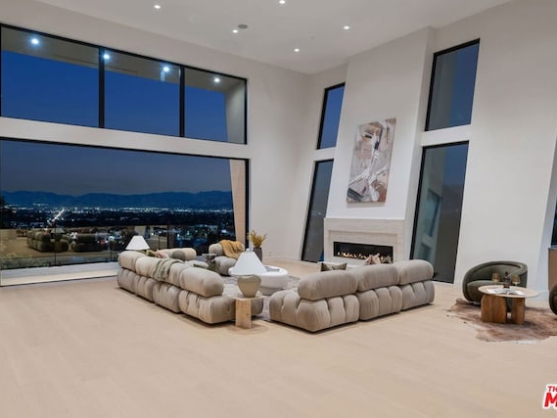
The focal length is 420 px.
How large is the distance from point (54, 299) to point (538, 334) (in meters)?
6.86

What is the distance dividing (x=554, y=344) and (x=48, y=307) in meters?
6.53

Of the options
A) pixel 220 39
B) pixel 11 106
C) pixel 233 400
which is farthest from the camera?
pixel 220 39

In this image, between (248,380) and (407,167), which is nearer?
(248,380)

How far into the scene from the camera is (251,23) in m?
8.90

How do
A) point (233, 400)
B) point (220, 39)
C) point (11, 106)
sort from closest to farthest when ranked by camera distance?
point (233, 400), point (11, 106), point (220, 39)

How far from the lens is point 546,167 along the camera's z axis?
7.12m

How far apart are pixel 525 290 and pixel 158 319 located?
487 cm

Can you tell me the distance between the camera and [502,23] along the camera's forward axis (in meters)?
7.95

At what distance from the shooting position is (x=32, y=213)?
8694 mm

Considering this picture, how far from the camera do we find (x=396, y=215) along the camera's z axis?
9.10m

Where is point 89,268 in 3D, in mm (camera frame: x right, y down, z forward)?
(-4055, 1282, 9096)

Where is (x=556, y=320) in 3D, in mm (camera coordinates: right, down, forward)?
(3696, 1483, 5653)

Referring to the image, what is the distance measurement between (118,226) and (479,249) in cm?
755

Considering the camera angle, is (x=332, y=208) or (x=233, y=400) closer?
(x=233, y=400)

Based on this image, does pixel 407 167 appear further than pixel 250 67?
No

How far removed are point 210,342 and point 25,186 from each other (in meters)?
6.62

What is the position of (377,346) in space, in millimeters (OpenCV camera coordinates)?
(1061, 1470, 4554)

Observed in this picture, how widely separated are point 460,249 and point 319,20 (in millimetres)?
5415

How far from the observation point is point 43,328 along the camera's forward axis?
5.10m

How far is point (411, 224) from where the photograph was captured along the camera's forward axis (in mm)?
9072

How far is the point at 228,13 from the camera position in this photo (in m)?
8.47

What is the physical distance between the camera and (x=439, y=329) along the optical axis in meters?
5.22
